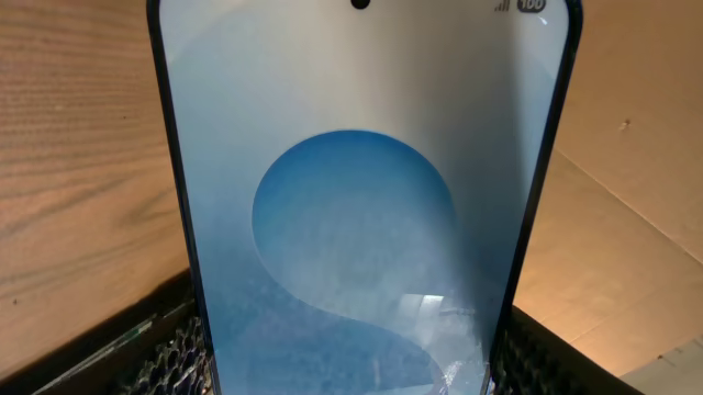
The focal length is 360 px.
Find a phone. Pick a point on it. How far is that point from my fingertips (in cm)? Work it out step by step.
Where the fingertips would meet: pixel (350, 323), depth ~ 9.5 cm
Phone: pixel (363, 111), depth ~ 6.9 cm
Forward = object depth - fingertip depth = 6.9 - 9.5 = -2.6 cm
Right of the fingertips ~ 0.3 cm
Down from the fingertips ~ -5.0 cm
Distance = sqrt(forward**2 + right**2 + down**2) = sqrt((-2.6)**2 + 0.3**2 + (-5.0)**2) = 5.6 cm
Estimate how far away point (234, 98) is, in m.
0.069
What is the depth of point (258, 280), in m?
0.082
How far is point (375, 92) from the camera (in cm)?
6.7
